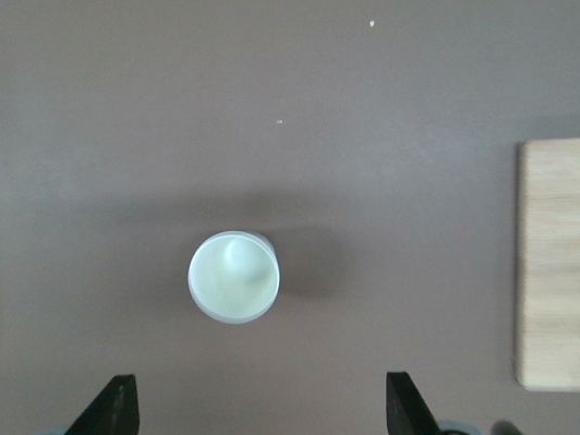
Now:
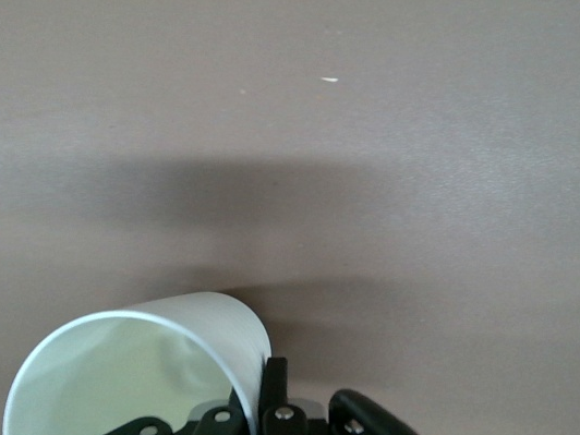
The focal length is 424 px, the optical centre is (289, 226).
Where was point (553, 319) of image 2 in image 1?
[391, 218]
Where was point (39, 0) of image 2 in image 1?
[144, 97]
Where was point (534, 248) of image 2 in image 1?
[378, 186]
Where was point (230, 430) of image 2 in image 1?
on the gripper
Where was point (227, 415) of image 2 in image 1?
on the gripper
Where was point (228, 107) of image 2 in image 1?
[236, 138]
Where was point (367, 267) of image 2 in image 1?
[307, 204]
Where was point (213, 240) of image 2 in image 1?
[235, 199]
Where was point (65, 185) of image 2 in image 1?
[163, 181]
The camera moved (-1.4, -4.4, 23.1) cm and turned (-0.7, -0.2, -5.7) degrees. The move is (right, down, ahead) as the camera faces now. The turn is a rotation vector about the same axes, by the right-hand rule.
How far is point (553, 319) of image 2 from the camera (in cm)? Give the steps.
Same point in image 1: (391, 218)
Lens distortion: small
Without the rotation = (391, 218) rotated by (0.7, 0.2, 5.7) degrees = (393, 223)
Disparity in x = 393 − 553 = -160 px
Pixels from centre = 393 − 289 = 104 px
Depth = (focal length × move right − pixels from centre × move ahead) / disparity = (424 × (-1.4) − 104 × 23.1) / (-160) = (-593.6 − 2402.4) / (-160) = -2996 / (-160) = 18.7 cm
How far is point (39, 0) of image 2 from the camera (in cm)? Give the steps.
Same point in image 1: (144, 97)
Lens distortion: small
Without the rotation = (144, 97) rotated by (0.7, 0.2, 5.7) degrees = (159, 78)
Disparity in x = 159 − 39 = 120 px
Pixels from centre = 159 − 289 = -130 px
Depth = (focal length × move right − pixels from centre × move ahead) / disparity = (424 × (-1.4) − (-130) × 23.1) / 120 = (-593.6 − (-3003)) / 120 = 2409.4 / 120 = 20.1 cm
